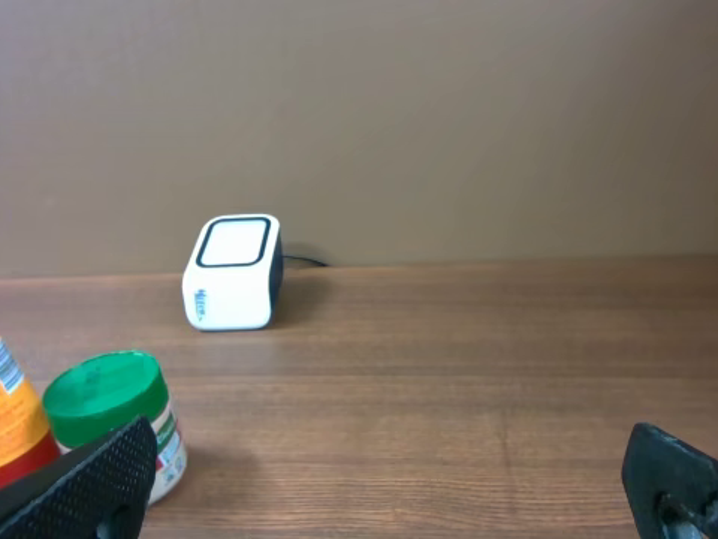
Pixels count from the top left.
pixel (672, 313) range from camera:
481 mm.
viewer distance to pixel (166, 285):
635 mm.
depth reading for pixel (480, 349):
450 mm.
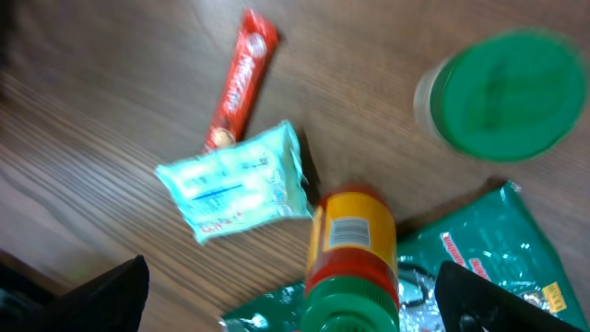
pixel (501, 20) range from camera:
217 mm.
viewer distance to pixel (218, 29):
261 mm.
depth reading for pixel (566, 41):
211 mm.
